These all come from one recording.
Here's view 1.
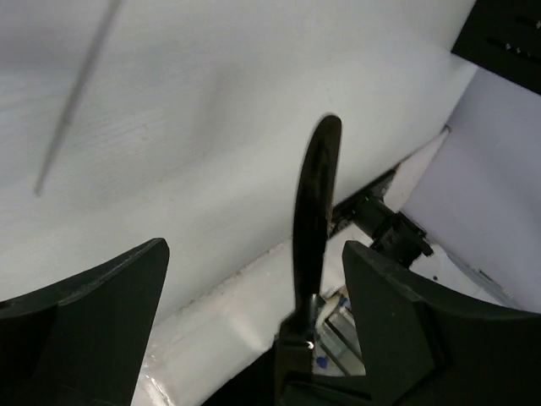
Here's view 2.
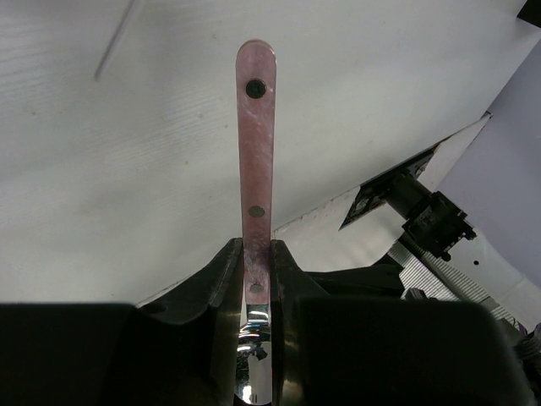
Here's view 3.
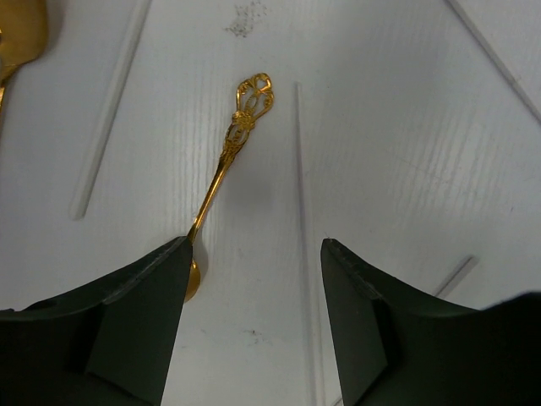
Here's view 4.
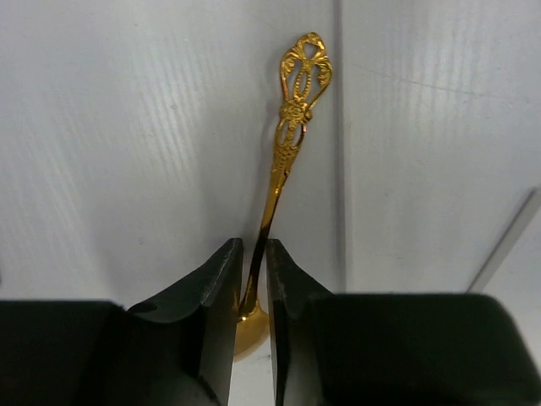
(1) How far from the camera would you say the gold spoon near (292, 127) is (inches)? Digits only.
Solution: 5.0
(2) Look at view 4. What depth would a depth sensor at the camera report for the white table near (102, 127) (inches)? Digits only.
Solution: 5.0
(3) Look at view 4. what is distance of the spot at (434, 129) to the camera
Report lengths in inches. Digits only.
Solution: 5.2
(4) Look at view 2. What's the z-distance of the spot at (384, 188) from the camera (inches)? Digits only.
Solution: 21.7
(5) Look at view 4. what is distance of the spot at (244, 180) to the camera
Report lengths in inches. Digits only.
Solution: 5.5
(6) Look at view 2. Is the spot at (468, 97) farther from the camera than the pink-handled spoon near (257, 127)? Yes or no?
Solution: Yes.
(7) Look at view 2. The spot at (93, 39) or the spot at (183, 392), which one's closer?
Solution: spot at (183, 392)
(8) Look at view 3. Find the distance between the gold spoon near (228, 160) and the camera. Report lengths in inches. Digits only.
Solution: 7.6
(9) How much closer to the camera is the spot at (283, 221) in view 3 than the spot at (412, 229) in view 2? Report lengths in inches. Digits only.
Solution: 12.7
